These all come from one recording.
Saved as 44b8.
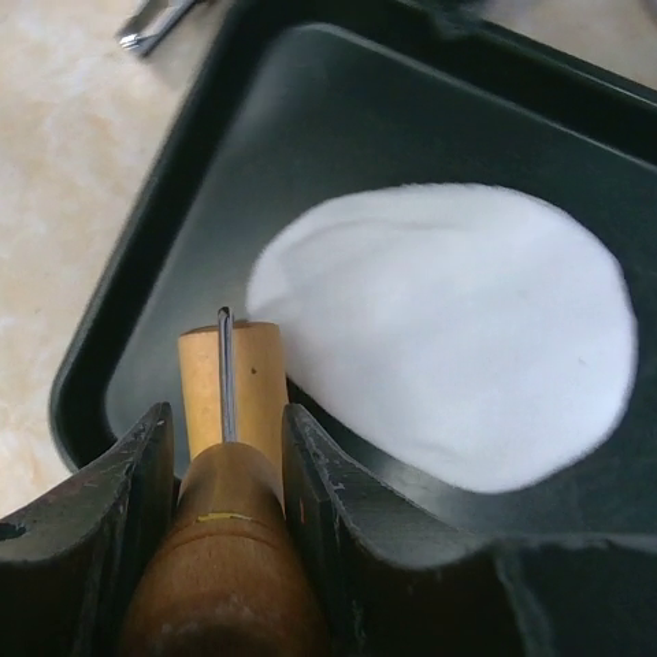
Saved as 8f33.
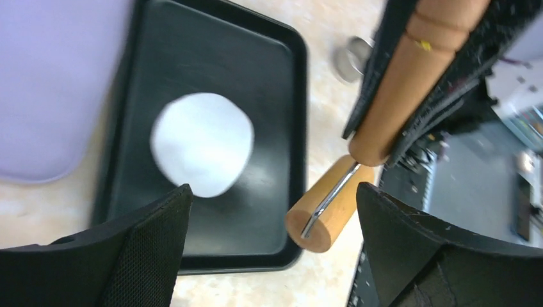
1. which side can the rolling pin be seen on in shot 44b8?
Left.
